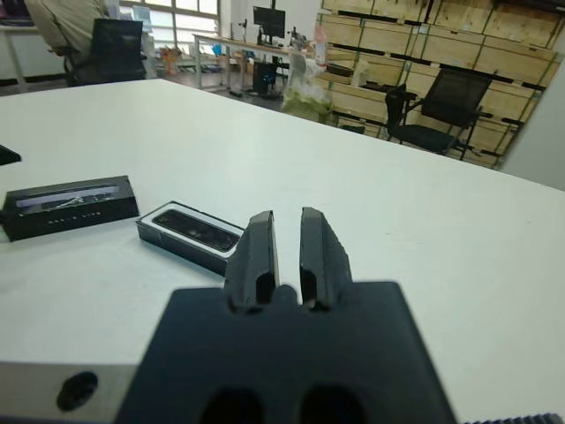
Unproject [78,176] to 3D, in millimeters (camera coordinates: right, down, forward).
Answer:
(-274, -64, 333)

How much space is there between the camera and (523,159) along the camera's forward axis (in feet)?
7.29

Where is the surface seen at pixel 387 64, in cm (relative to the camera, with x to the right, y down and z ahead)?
(94.8, -160.6, 259.5)

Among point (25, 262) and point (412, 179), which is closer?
point (25, 262)

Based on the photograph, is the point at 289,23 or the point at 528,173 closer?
the point at 528,173

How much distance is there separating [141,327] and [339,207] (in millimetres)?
270

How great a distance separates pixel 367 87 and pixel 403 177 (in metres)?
2.60

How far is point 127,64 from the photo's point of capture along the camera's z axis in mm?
2046

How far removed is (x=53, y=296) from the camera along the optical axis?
7.63 inches

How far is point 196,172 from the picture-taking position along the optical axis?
0.39 m

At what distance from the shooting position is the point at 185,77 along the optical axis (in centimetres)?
394.4

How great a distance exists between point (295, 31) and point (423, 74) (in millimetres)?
1911

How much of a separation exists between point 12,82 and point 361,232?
13.143ft

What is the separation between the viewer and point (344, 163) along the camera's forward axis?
20.29 inches

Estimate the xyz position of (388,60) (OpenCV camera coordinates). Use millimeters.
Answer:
(957, -1637, 2573)

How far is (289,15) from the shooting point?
3.47 m

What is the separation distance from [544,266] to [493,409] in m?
0.25

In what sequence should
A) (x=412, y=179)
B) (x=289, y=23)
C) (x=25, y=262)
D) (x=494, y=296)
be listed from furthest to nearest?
(x=289, y=23) → (x=412, y=179) → (x=494, y=296) → (x=25, y=262)

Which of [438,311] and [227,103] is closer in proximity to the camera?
[438,311]

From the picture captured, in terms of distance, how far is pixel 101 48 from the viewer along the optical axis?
1856 mm

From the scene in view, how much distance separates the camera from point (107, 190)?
27.7cm

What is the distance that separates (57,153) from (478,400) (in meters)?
0.56

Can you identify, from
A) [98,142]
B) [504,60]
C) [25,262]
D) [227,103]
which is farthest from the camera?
[504,60]
